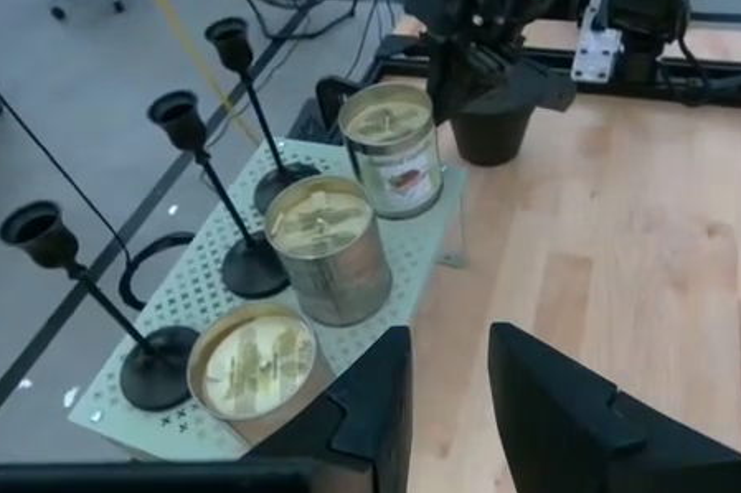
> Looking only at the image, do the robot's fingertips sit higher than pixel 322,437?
Yes.
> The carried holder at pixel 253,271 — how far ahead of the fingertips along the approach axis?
0.311 metres.
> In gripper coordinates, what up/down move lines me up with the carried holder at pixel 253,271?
It's 0.112 metres down in the gripper's frame.
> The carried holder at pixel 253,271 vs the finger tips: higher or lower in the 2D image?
In the 2D image, the carried holder at pixel 253,271 appears higher than the finger tips.
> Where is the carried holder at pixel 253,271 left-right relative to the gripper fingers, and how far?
Estimate: 0.128 metres to the left.
